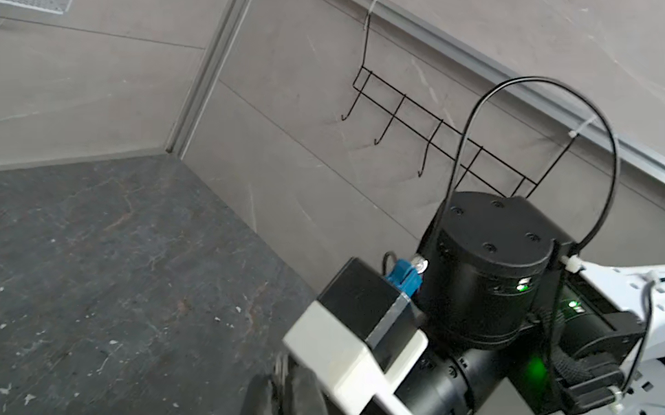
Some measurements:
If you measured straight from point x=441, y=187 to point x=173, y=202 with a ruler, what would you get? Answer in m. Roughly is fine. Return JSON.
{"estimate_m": 0.49}

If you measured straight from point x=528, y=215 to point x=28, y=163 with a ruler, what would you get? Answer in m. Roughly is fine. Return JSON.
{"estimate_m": 0.76}

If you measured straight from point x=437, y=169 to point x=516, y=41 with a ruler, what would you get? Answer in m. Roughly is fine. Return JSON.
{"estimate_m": 0.23}

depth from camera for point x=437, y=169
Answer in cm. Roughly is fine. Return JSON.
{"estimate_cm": 81}

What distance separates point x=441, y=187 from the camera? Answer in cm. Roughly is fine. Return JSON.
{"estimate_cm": 81}

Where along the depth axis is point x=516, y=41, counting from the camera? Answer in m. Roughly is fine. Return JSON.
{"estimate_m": 0.73}

